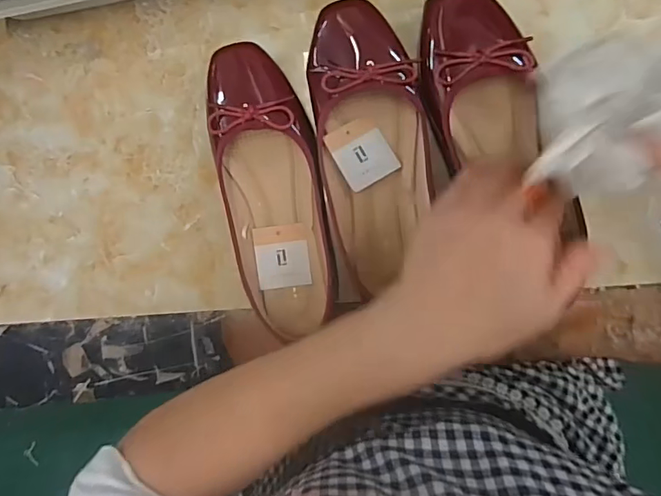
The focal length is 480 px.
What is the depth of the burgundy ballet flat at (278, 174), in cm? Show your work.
Endpoints: (240, 43), (305, 335)
Real span ≈ 24.6 cm
Apparent span = √((305 - 240)² + (335 - 43)²) = 299 px
Distance = focal length · real span / apparent span = 480 · 24.6 / 299 = 39.5 cm
